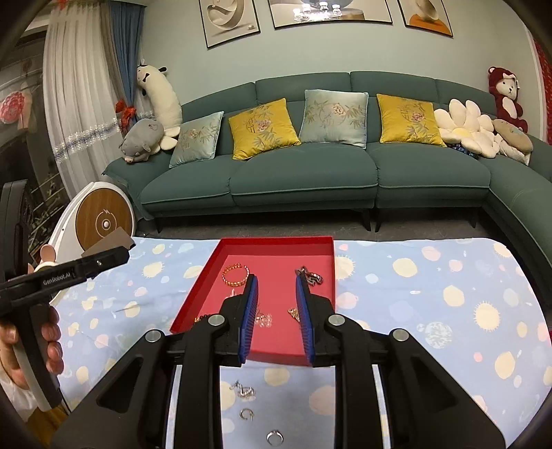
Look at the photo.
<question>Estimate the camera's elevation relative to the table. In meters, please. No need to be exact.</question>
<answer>It's 0.30m up.</answer>
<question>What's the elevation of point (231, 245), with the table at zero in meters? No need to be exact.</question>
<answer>Its height is 0.03m.</answer>
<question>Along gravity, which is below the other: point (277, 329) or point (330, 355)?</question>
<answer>It's point (277, 329).</answer>
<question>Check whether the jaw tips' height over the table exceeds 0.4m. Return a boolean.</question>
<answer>False</answer>
